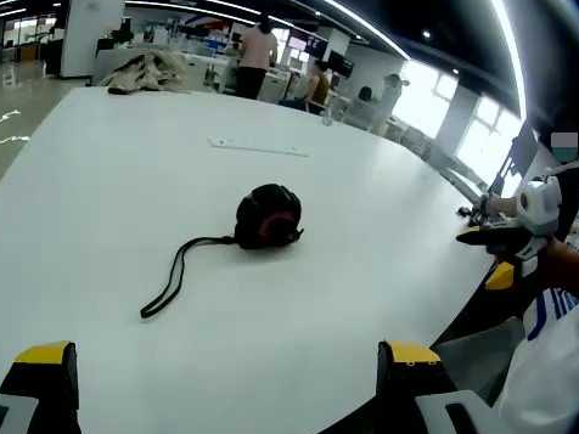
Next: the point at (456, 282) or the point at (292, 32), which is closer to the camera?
The point at (456, 282) is closer to the camera.
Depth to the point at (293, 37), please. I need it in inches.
125.6 in from the camera.
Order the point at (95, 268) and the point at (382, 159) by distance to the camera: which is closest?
The point at (95, 268) is closer.
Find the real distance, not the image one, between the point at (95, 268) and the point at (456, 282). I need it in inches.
The distance is about 27.8 in.
